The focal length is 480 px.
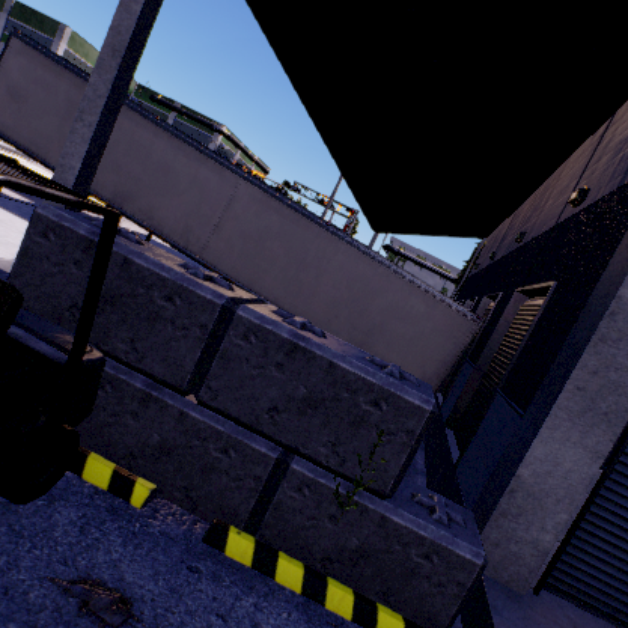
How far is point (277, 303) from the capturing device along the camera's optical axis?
13698mm

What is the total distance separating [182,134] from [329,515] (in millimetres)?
12638

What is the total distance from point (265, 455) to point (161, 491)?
1041 mm

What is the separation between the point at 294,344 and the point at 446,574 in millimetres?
2394

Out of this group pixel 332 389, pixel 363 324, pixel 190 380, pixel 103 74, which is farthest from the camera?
pixel 363 324

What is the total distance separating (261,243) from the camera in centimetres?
1378

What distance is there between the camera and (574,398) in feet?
14.5

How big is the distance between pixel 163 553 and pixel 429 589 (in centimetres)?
224

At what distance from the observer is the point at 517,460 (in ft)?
15.3

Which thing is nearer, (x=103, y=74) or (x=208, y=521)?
(x=208, y=521)

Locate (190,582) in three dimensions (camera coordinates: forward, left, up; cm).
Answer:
(350, 90, -198)

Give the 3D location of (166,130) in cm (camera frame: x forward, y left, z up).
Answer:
(1430, 394, 494)

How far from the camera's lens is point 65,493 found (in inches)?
155

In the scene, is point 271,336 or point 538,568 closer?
point 271,336

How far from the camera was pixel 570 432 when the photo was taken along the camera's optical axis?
14.5 ft

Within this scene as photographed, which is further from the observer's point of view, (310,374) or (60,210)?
(60,210)

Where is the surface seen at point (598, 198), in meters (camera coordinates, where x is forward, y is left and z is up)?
(7.54, -4.63, 1.86)

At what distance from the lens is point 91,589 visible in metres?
3.12

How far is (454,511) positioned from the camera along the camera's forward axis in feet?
14.4

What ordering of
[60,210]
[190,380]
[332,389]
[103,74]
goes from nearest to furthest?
[332,389] < [190,380] < [60,210] < [103,74]

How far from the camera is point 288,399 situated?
13.7 ft

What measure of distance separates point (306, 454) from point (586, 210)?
673cm

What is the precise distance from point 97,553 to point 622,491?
4.94 metres
